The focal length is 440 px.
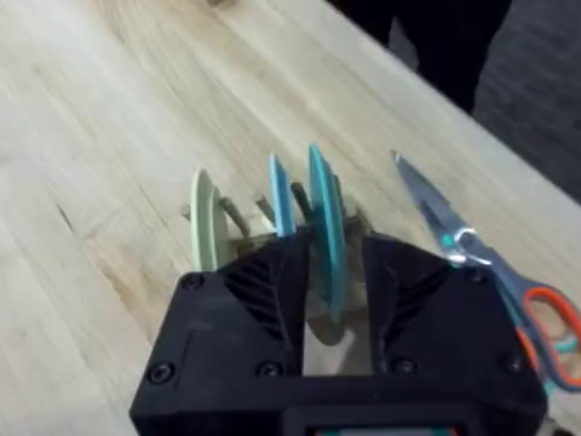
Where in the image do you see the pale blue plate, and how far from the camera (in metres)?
[280,199], 0.233 metres

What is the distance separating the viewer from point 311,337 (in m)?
0.33

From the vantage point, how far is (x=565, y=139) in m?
1.23

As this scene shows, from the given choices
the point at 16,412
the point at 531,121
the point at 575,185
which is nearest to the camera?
the point at 16,412

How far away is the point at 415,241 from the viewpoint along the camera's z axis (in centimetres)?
33.7

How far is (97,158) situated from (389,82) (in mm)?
274

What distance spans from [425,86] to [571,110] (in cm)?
116.2

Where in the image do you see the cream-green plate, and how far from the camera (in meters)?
(202, 218), 0.248 meters

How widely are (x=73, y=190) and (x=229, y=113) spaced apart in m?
0.15

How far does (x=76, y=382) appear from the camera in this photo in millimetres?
352

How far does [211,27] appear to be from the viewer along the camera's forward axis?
1.487 ft

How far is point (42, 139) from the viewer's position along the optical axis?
442 mm

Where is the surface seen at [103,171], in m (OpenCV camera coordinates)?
(-0.167, -0.042, 0.416)

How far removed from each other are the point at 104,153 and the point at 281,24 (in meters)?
0.21

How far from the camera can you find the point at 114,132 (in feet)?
1.41

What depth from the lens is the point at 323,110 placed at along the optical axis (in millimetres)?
394

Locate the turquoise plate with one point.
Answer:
(327, 193)

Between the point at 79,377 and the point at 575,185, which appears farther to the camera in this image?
the point at 575,185

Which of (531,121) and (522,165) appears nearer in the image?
(522,165)

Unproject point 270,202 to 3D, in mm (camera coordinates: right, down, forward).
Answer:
(-16, -13, 373)
